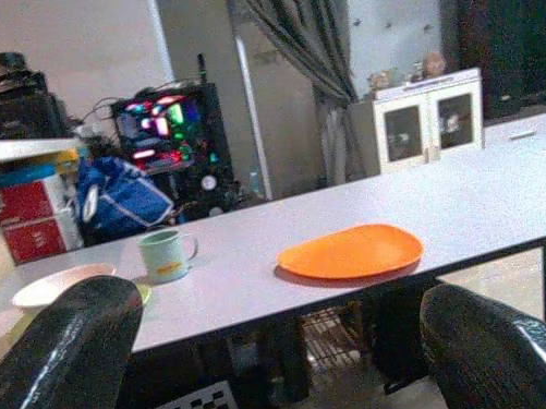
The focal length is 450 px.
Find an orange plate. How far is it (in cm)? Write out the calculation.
Location: (373, 250)
Endpoints: (288, 270), (416, 238)
Size in pixels = sqrt((416 - 288)^2 + (270 - 238)^2) = 132 px
True size: about 20.2 cm
Distance from the camera = focal length * true size / size in pixels = 450 * 20.2 / 132 = 68.9 cm
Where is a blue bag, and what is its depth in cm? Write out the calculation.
Location: (121, 204)
Endpoints: (79, 202), (160, 190)
Size in pixels = sqrt((160 - 79)^2 + (202 - 190)^2) = 82 px
True size: about 23.1 cm
Distance from the camera = focal length * true size / size in pixels = 450 * 23.1 / 82 = 126.8 cm
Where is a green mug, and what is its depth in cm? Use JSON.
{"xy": [167, 262], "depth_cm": 77.0}
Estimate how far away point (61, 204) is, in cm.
124.5
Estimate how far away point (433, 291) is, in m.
0.094
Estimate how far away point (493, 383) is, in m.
0.074
